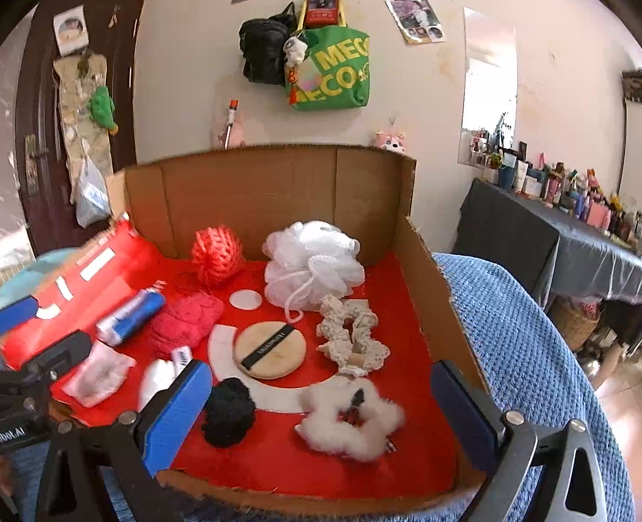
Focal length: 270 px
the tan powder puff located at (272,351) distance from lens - 179 millimetres.
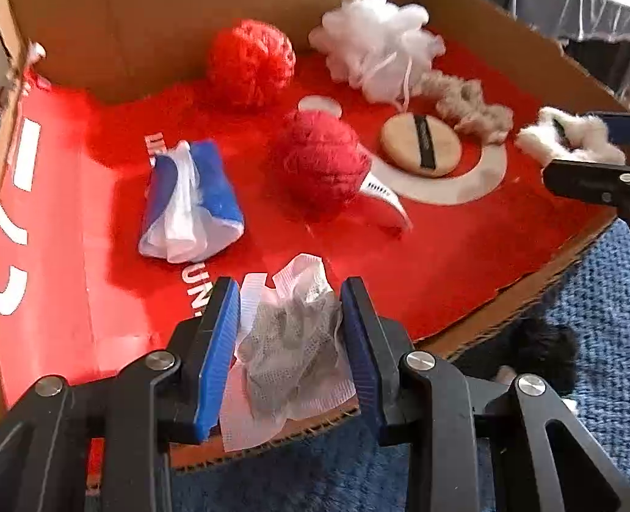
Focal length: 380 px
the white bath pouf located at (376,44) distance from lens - 230 millimetres.
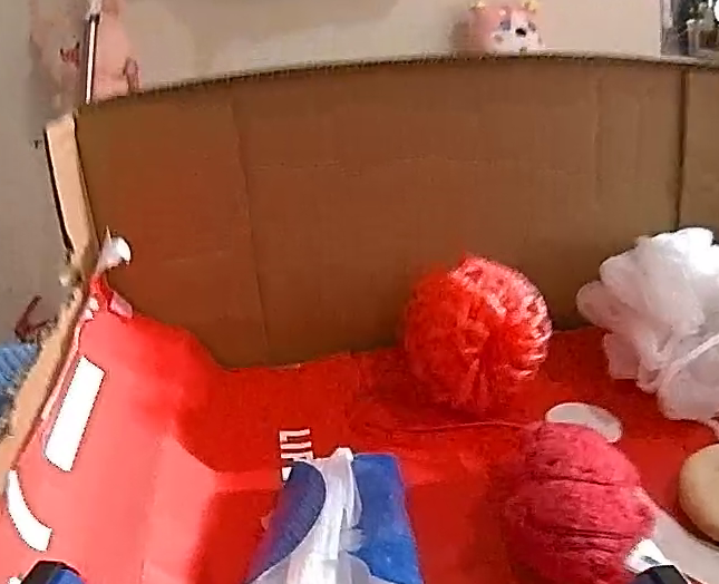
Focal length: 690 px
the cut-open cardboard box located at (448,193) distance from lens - 302 millimetres.
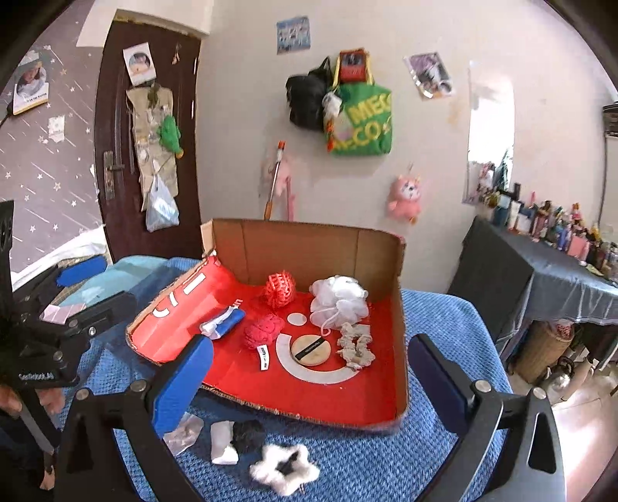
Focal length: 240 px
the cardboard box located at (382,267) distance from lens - 383 millimetres.
